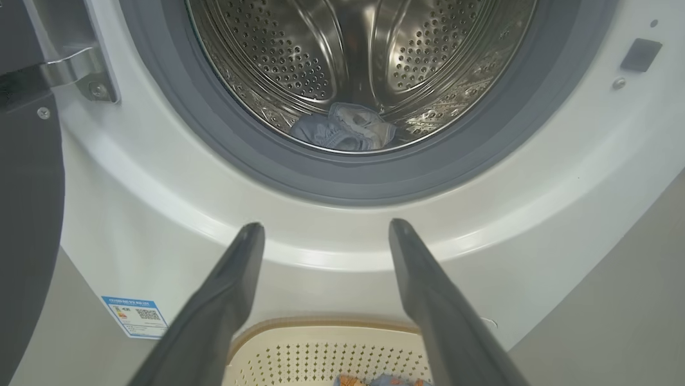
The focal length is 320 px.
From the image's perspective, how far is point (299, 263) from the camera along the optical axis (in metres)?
0.343

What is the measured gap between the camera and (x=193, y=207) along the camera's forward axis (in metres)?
0.299

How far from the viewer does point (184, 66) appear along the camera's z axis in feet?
0.710

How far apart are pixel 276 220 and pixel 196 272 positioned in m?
0.111

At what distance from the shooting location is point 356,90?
55.5 cm

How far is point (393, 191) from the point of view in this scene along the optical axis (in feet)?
0.987

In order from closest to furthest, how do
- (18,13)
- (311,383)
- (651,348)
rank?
(18,13) < (311,383) < (651,348)

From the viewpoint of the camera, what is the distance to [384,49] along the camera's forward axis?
1.671ft

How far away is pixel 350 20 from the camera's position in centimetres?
47.6

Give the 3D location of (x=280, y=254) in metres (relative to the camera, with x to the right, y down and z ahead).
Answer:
(-0.065, 0.065, 0.339)

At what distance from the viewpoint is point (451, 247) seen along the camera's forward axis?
33.8 centimetres

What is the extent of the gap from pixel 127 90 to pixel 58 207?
93 mm

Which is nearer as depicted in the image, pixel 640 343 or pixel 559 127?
pixel 559 127

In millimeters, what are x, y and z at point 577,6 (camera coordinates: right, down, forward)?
(155, -122, 199)

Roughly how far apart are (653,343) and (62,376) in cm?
93.4

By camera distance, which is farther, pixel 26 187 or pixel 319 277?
pixel 319 277

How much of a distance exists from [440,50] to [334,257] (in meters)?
0.388

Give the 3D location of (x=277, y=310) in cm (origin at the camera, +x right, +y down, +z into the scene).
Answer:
(-8.0, 14.5, 40.0)

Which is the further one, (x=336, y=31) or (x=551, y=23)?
(x=336, y=31)

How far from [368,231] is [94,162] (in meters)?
0.253

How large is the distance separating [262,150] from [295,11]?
30.7cm

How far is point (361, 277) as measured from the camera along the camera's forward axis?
360 mm

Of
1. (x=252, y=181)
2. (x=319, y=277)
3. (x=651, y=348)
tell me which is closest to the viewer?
(x=252, y=181)
